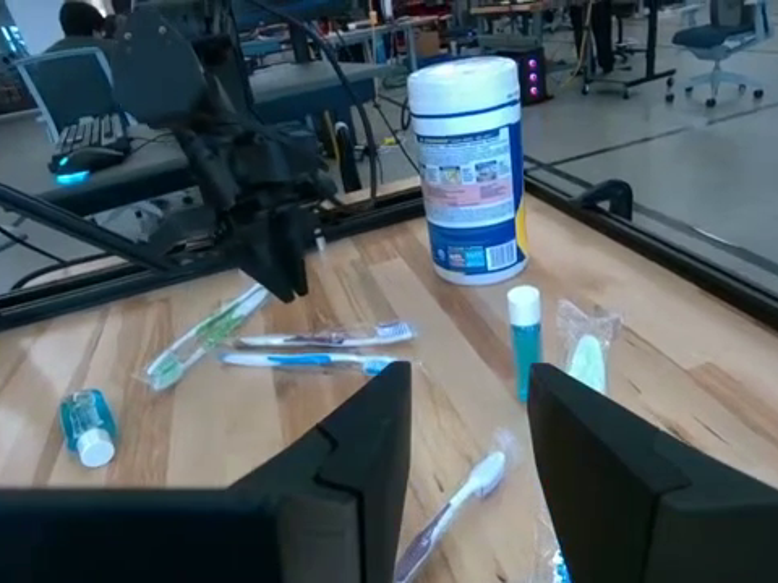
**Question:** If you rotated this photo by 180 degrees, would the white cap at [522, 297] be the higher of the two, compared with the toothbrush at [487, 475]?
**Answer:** no

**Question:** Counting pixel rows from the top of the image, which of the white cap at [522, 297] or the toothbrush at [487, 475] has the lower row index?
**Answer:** the white cap

